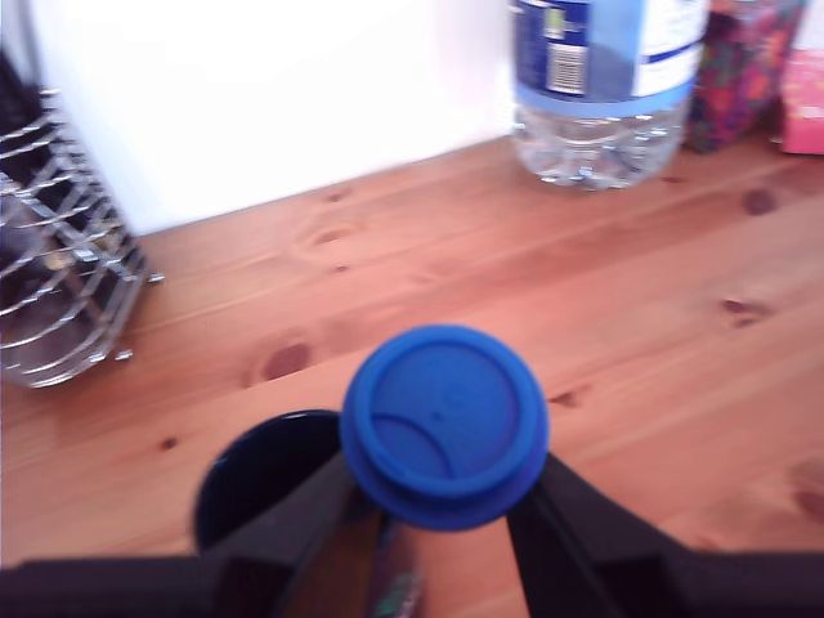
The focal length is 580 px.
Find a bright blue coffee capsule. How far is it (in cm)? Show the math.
Location: (446, 425)
Edges: (371, 354), (519, 501)
Span in pixels = sqrt((519 - 371)^2 + (501 - 354)^2) = 209 px
Actual span: about 3.5 cm
Depth = focal length * actual span / span in pixels = 580 * 3.5 / 209 = 9.7 cm
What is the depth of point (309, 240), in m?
0.520
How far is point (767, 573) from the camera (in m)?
0.053
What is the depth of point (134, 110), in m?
0.478
